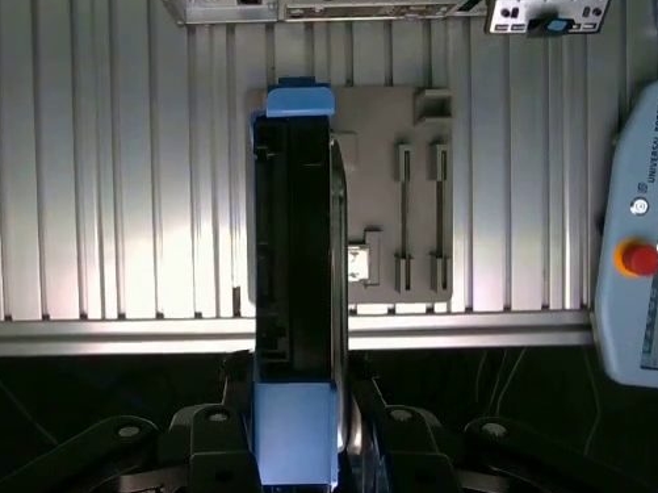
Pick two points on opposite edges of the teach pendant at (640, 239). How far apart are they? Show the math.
Real size ≈ 28.2 cm
Opposite edges: (640, 95), (640, 385)
Apparent size = 385 - 95 = 290 px
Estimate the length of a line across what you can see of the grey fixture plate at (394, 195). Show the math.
Real size ≈ 21.7 cm
Opposite edges: (391, 87), (393, 304)
Apparent size = √((393 - 391)² + (304 - 87)²) = 217 px
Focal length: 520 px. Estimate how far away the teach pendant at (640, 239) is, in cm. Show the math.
Distance = focal length · real size / apparent size = 520 · 28.2 / 290 = 50.6 cm
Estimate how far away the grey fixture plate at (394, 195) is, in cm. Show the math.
Distance = focal length · real size / apparent size = 520 · 21.7 / 217 = 52.0 cm
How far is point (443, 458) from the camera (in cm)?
9.3
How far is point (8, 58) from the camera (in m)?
0.525
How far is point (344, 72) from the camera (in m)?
0.525
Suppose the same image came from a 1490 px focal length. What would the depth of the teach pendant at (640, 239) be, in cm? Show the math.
Distance = focal length · real size / apparent size = 1490 · 28.2 / 290 = 144.9 cm
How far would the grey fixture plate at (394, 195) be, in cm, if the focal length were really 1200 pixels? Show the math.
Distance = focal length · real size / apparent size = 1200 · 21.7 / 217 = 120.0 cm
